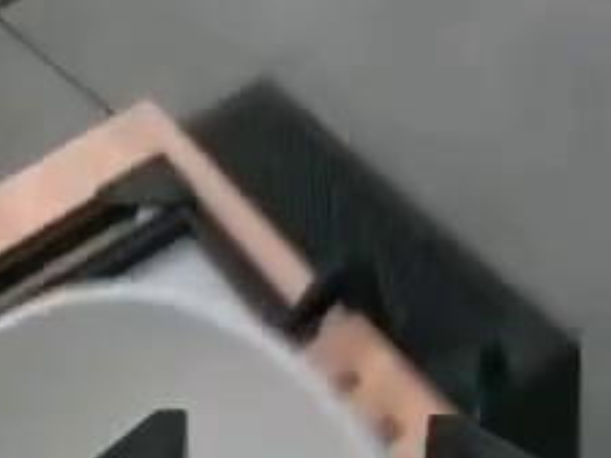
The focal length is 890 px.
depth of the spot at pixel (34, 129)
A. 1.2 m
B. 2.1 m
C. 0.7 m

B

Who's farther from the camera here, the spot at pixel (205, 83) or the spot at pixel (546, 145)?
A. the spot at pixel (205, 83)
B. the spot at pixel (546, 145)

A

Which has the larger distance to the camera, the spot at pixel (462, 42) or the spot at pixel (315, 284)?
A. the spot at pixel (462, 42)
B. the spot at pixel (315, 284)

A

please estimate depth for the spot at pixel (432, 25)
A. 1.1 m
B. 3.7 m
C. 0.6 m
D. 2.0 m

D

distance camera the spot at pixel (475, 113)
A. 3.8 m
B. 1.8 m
C. 0.8 m
D. 0.4 m

B

